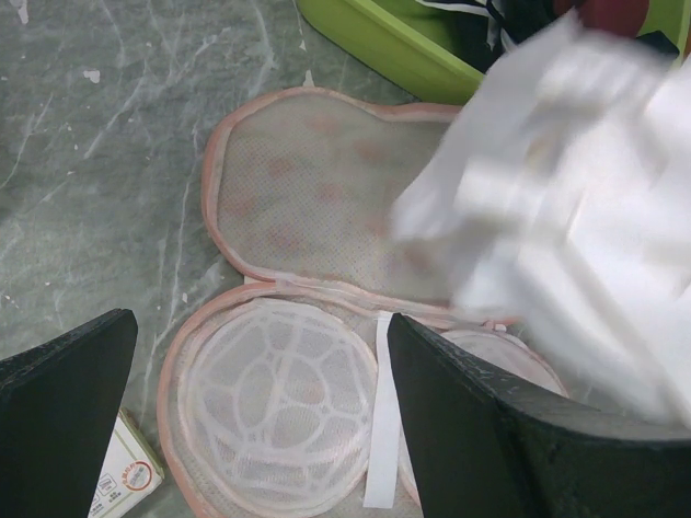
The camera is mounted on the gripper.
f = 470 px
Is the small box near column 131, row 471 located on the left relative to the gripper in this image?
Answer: Yes.
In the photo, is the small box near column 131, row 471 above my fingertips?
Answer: No.
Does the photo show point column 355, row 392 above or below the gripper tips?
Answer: Below.
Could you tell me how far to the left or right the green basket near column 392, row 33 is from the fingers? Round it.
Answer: Right by 3 in.
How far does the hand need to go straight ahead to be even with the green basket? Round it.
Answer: Roughly 11 in.
